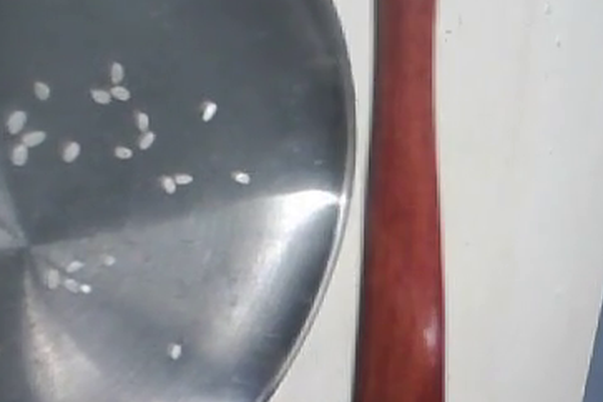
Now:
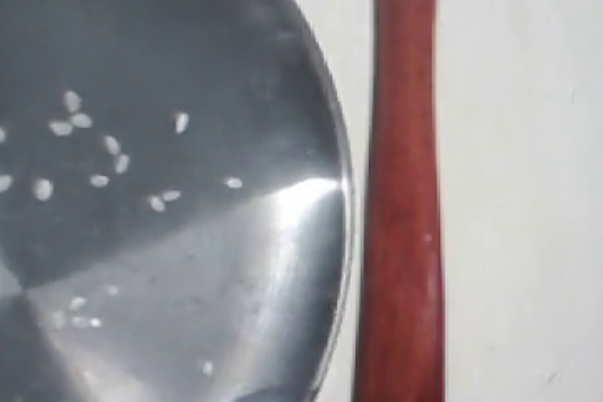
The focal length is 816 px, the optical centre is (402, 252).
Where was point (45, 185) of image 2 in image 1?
[73, 147]
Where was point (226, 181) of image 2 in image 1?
[235, 175]
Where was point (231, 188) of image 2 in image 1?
[239, 183]
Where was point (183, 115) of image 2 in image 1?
[211, 105]
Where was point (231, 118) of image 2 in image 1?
[254, 118]
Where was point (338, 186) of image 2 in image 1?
[336, 201]
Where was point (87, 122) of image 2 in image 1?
[125, 95]
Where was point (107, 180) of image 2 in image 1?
[130, 153]
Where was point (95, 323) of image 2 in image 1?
[85, 289]
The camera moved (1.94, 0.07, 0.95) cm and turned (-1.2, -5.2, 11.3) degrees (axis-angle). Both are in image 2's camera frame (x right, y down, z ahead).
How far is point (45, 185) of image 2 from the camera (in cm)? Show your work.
Match in image 1: (73, 147)
Lens distortion: small
Without the rotation = (73, 147) rotated by (1.2, 5.2, -11.3) degrees = (140, 191)
Parallax in x = 140 − 45 = 95 px
Pixels from centre = 140 − 402 = -262 px
Depth = (focal length × move right − pixels from centre × move ahead) ÷ parallax = (816 × 1.94 − (-262) × 0.95) ÷ 95 = (1583.04 − (-248.9)) ÷ 95 = 1831.94 ÷ 95 = 19.3 cm
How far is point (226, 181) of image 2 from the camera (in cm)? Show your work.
Match in image 1: (235, 175)
Lens distortion: small
Without the rotation = (235, 175) rotated by (1.2, 5.2, -11.3) degrees = (297, 186)
Parallax in x = 297 − 226 = 71 px
Pixels from centre = 297 − 402 = -105 px
Depth = (focal length × move right − pixels from centre × move ahead) ÷ parallax = (816 × 1.94 − (-105) × 0.95) ÷ 71 = (1583.04 − (-99.75)) ÷ 71 = 1682.79 ÷ 71 = 23.7 cm
